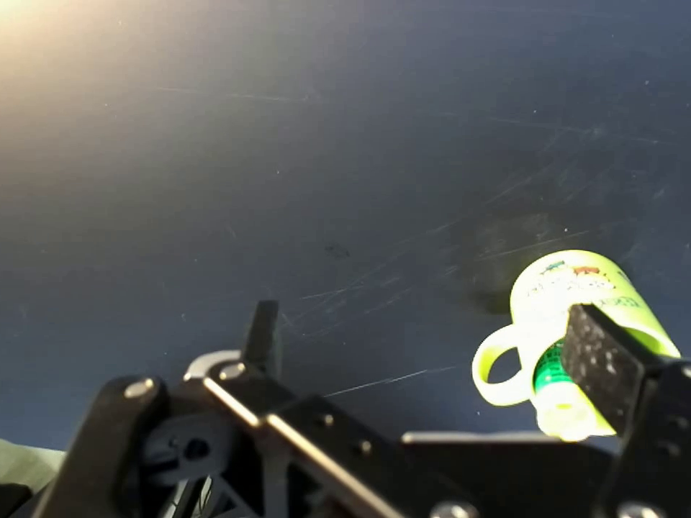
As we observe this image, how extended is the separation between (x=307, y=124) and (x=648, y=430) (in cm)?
32.0

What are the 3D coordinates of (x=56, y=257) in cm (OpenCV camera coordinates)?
(-25.9, -0.2, 46.4)

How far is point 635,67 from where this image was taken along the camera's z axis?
0.33 m

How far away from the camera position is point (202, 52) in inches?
14.32

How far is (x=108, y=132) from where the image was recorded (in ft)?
1.32

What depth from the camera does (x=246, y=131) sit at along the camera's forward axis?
0.38 meters

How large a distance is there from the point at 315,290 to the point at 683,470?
363 mm

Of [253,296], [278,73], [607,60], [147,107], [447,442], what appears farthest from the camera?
[253,296]

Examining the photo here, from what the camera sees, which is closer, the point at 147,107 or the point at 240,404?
the point at 240,404

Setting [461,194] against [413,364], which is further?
[413,364]

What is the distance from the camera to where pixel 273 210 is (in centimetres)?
40.9

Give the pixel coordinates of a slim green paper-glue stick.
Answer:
(551, 367)

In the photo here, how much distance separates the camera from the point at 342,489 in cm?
7.8

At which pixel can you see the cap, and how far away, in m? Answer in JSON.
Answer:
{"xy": [564, 418], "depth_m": 0.309}

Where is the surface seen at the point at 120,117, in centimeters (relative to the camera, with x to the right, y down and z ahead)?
(-17.1, -10.7, 39.5)

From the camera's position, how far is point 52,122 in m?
0.41

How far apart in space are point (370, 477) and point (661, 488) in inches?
1.60

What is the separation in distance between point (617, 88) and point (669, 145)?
0.169 feet

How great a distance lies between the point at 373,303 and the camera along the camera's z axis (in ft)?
1.42
